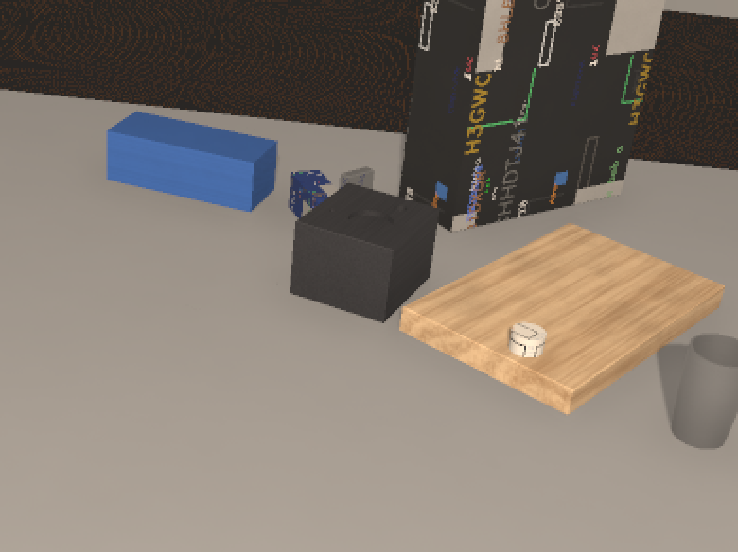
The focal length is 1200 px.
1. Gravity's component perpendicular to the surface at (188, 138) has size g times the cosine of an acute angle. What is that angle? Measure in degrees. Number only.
2
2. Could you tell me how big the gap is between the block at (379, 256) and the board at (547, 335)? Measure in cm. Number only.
1
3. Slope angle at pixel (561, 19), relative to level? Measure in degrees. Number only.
90
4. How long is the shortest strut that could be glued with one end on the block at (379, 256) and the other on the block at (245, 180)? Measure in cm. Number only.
8
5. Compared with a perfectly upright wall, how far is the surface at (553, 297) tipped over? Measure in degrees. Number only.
90
